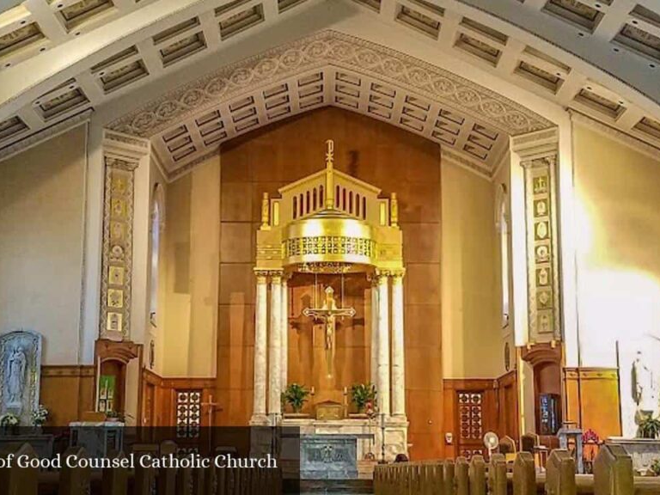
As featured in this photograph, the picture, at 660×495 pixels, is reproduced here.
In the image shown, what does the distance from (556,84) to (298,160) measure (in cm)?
577

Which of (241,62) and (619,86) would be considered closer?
(619,86)

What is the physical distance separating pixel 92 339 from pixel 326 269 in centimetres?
475

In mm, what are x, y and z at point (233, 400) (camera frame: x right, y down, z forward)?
(-1779, 2823, 19730)

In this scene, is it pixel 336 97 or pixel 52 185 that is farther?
pixel 336 97

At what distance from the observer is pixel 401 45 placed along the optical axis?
17034 mm

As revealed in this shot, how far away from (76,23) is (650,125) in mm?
8672

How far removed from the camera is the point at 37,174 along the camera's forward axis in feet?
55.7

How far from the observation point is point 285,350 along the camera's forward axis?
19.5m

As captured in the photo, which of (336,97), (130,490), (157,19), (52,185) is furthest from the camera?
(336,97)

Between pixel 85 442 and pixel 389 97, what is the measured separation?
809 centimetres

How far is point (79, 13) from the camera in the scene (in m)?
14.2

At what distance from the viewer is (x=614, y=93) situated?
1544 cm

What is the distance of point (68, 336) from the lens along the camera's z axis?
16428 mm

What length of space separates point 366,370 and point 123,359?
5007mm

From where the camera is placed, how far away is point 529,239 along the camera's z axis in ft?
57.2

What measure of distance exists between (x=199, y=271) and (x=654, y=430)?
29.2 ft

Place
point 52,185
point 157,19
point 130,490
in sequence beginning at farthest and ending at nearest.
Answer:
point 52,185
point 157,19
point 130,490

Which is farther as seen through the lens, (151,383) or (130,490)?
(151,383)

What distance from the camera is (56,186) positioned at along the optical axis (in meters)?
16.9

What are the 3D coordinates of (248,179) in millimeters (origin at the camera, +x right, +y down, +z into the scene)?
(-1557, -1310, 20559)

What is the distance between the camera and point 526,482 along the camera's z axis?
3.05m

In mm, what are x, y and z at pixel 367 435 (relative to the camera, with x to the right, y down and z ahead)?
(648, 3256, 18595)
